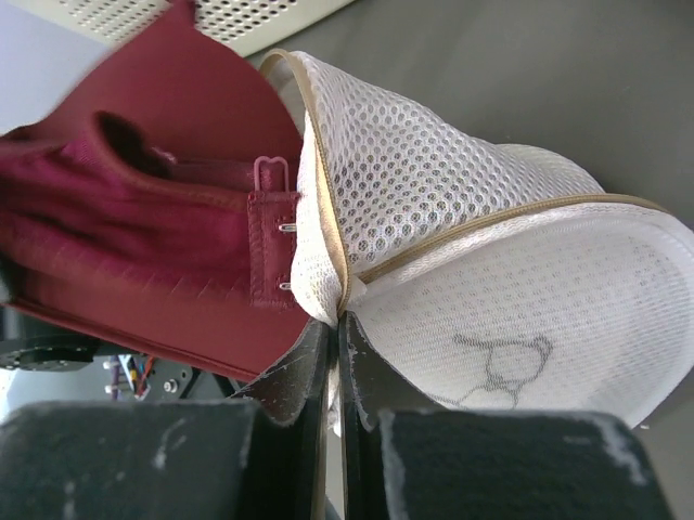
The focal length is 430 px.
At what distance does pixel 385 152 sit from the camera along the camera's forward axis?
0.489 feet

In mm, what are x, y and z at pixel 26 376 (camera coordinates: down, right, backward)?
(186, -528, -692)

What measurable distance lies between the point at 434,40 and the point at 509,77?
65 millimetres

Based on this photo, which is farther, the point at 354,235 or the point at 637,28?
the point at 637,28

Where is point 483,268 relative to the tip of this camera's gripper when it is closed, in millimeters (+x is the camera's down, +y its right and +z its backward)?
(-18, 54, -7)

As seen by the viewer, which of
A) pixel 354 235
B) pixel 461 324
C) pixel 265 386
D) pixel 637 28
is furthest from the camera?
pixel 637 28

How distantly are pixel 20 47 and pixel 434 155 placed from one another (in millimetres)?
574

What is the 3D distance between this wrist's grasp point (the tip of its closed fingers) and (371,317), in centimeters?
1.2

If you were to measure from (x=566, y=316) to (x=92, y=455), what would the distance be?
177 millimetres

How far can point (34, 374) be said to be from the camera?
673 millimetres

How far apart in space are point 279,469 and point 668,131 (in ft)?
0.809

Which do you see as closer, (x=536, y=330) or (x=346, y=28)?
(x=536, y=330)

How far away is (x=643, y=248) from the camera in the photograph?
165mm

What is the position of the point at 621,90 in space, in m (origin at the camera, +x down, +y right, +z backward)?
(-0.090, 0.143, -0.219)

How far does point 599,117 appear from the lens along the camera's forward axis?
0.736 ft

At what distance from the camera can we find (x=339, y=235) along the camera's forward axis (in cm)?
12.7

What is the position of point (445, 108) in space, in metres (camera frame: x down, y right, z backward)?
(-0.103, 0.065, -0.280)

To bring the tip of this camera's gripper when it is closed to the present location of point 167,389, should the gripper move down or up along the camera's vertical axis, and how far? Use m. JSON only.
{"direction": "down", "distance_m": 0.108}

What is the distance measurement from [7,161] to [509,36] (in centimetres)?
26.6

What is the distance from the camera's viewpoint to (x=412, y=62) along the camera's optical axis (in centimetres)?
29.9

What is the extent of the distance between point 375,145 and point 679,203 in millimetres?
158

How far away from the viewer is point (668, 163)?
20.4 centimetres

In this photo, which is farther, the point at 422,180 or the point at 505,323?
the point at 505,323

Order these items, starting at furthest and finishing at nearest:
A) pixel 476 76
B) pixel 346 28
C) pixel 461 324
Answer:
pixel 346 28
pixel 476 76
pixel 461 324

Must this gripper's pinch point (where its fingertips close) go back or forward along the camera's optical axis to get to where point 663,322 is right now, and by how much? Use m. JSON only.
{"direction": "forward", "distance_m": 0.028}

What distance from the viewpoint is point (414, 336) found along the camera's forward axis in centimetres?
15.7

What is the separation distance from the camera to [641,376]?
184 millimetres
